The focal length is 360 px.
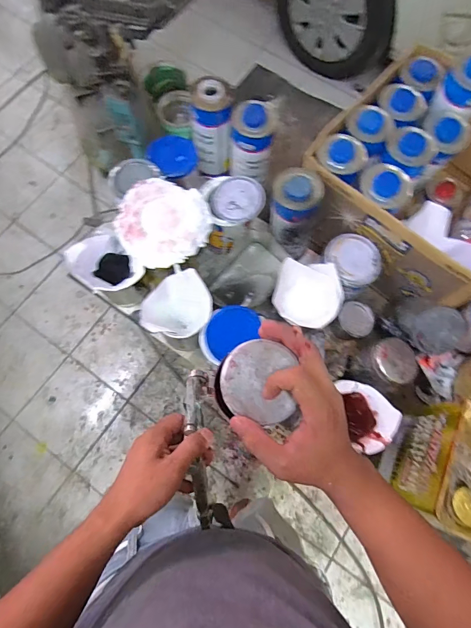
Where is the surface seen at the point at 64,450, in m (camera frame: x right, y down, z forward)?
(-0.651, 0.517, 1.371)

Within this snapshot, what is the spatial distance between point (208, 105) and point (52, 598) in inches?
29.45

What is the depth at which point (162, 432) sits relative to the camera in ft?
1.31

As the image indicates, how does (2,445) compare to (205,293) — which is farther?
(2,445)

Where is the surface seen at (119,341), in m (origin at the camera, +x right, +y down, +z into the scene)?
(-0.495, 0.117, 1.534)

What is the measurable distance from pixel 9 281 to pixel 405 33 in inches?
80.57

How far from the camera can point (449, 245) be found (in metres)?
0.69

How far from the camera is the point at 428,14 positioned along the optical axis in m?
1.49

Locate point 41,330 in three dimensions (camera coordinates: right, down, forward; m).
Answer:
(-0.828, 0.069, 1.538)

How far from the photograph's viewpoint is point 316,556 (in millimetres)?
1291

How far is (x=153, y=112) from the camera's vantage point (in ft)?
5.63

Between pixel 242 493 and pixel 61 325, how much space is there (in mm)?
997

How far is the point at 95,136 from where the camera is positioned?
4.796 feet

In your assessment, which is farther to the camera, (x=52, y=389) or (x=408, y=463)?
(x=52, y=389)

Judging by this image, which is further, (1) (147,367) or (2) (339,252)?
(1) (147,367)

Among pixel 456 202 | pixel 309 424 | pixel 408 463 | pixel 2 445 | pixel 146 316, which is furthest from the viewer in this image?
pixel 2 445

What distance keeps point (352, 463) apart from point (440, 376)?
496 millimetres

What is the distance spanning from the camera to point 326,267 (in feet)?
2.13

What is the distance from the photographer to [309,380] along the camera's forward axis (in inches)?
12.04

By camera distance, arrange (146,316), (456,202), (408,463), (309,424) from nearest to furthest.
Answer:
1. (309,424)
2. (408,463)
3. (146,316)
4. (456,202)

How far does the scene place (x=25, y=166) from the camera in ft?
5.98

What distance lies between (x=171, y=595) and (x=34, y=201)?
74.87 inches

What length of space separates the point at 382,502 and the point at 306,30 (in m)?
2.24
